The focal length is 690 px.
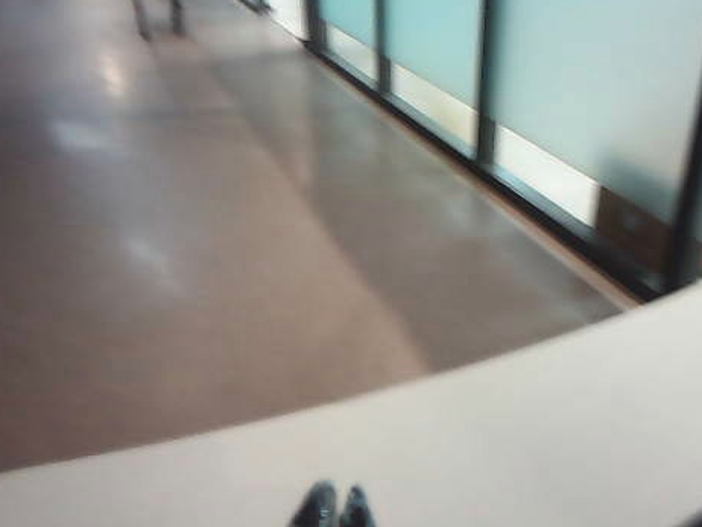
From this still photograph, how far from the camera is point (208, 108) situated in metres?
3.230

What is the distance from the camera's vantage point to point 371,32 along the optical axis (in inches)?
125.31

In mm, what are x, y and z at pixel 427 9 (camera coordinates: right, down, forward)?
(302, -1003, 2682)

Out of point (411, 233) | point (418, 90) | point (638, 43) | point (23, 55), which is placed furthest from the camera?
point (23, 55)

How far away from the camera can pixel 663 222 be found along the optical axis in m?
1.788

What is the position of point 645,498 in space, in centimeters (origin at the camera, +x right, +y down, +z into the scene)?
(17.9, 14.4, 41.5)

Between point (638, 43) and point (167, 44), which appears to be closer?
point (638, 43)

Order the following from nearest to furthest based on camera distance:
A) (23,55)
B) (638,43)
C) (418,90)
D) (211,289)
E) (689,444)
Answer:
1. (689,444)
2. (638,43)
3. (211,289)
4. (418,90)
5. (23,55)

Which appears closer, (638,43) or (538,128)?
(638,43)

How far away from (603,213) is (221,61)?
2578 mm

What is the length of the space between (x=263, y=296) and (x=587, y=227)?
103.1cm

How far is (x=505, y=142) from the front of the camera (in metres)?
2.473

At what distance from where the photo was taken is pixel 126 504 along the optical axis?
42.2 centimetres

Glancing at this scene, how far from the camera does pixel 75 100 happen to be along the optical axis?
10.763 ft

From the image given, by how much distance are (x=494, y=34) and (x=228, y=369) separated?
141.8 cm

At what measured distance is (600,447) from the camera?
0.454 meters

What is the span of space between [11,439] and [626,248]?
5.325 feet

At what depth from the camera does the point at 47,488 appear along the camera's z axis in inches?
17.10

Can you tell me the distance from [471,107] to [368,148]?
1.684 ft

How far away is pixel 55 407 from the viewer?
5.006 feet

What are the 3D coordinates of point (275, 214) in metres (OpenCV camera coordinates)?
(-0.250, -0.163, 2.318)

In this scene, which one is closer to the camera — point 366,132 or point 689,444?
point 689,444

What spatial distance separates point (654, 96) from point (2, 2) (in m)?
4.477
